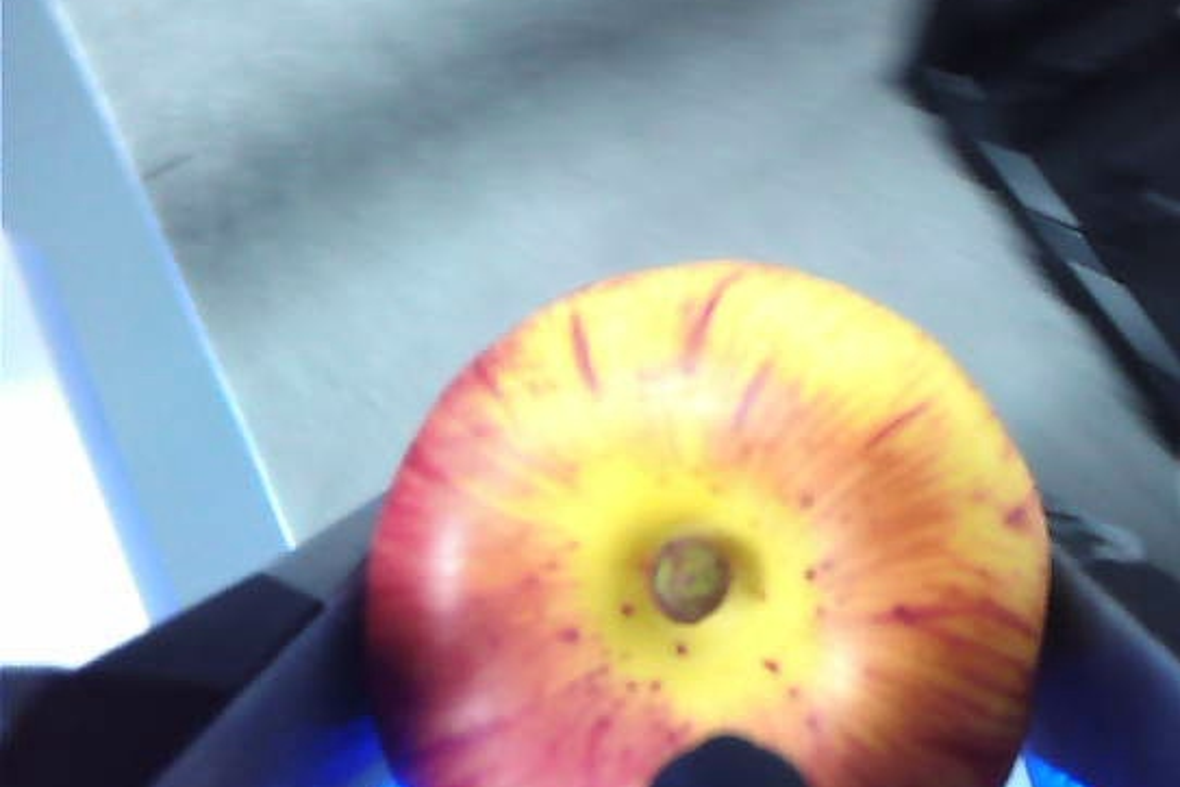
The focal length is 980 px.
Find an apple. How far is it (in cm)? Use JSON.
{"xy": [718, 503], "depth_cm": 10.6}
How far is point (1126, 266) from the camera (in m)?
0.31
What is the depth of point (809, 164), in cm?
35.1
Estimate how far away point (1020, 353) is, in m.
0.33
